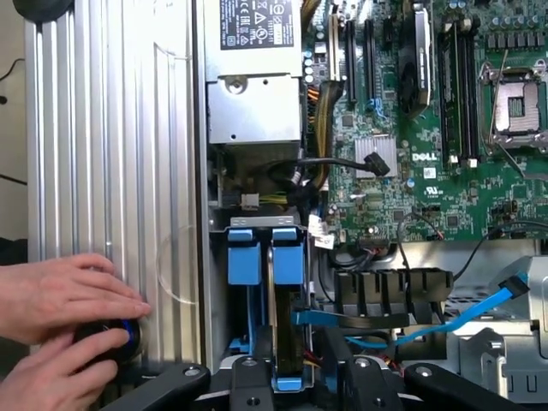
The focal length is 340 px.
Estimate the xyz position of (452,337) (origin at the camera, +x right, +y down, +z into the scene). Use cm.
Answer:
(15.5, 11.1, 28.9)

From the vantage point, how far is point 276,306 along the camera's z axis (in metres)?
0.24

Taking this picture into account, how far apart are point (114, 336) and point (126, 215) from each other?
143mm

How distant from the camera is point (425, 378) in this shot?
91 millimetres

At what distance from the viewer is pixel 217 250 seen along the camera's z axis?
246mm

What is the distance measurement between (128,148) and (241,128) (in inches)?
9.34

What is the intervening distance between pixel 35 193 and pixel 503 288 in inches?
19.77

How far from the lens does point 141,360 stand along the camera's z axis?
403 mm

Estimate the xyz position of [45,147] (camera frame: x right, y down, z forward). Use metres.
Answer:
(-0.283, -0.077, 0.414)

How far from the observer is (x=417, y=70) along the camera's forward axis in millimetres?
305

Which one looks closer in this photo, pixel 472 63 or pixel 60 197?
pixel 472 63

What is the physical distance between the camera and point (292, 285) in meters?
0.24

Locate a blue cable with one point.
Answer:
(467,316)

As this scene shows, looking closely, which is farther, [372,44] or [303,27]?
[372,44]

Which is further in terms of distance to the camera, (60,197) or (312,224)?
(60,197)

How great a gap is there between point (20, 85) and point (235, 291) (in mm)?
1535

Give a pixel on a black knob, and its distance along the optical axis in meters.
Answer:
(131,347), 0.377 meters

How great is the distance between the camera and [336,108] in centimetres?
37.6

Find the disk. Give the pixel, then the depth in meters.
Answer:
(287, 329), 0.243 meters

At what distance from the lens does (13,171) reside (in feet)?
4.26
